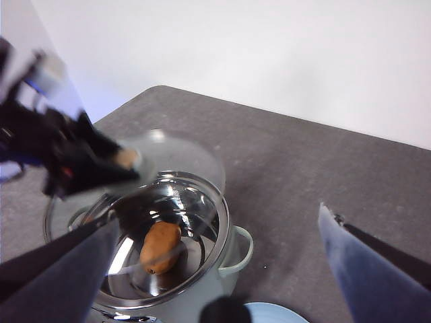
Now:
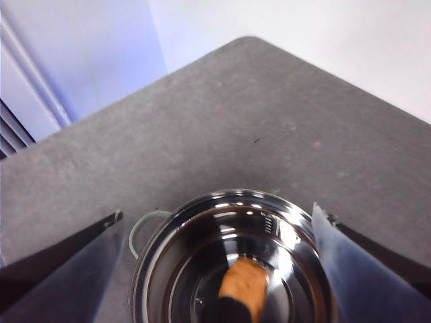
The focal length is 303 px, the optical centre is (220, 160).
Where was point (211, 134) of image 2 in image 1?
hidden
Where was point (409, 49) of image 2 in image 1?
[262, 68]
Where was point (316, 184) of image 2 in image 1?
[219, 172]
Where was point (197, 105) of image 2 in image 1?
[120, 141]
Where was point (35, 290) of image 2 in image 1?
on the gripper
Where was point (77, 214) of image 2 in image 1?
[21, 244]
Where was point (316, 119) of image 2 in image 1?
[215, 131]
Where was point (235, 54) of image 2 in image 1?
[147, 100]
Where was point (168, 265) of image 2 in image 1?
hidden
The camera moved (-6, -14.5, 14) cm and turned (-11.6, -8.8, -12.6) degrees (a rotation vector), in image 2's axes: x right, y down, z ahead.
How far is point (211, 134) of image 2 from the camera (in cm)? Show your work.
In image 1: hidden, so can't triangulate
Depth ≈ 65.7 cm
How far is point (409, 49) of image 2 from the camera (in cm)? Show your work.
In image 1: (262, 68)
Lens distortion: small
Without the rotation = (262, 68) rotated by (11.6, 8.8, 12.6) degrees = (346, 9)
Parallax in x = 346 − 409 = -63 px
Pixels from centre = 346 − 220 = 126 px
Depth = (focal length × move right − pixels from centre × move ahead) ÷ parallax = (303 × (-6) − 126 × 14) ÷ (-63) = (-1818 − 1764) ÷ (-63) = -3582 ÷ (-63) = 56.9 cm
